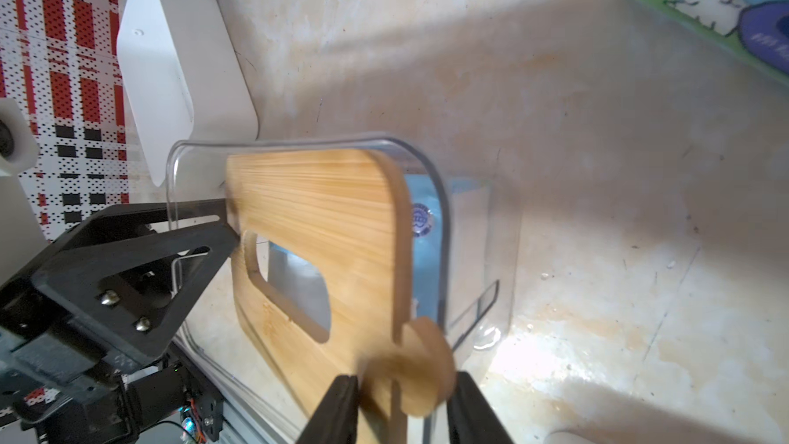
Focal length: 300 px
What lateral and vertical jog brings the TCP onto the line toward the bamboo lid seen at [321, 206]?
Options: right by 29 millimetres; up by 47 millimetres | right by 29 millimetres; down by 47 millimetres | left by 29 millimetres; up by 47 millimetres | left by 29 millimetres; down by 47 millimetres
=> left by 29 millimetres; up by 47 millimetres
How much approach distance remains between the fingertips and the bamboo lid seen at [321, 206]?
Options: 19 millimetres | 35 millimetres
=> 35 millimetres
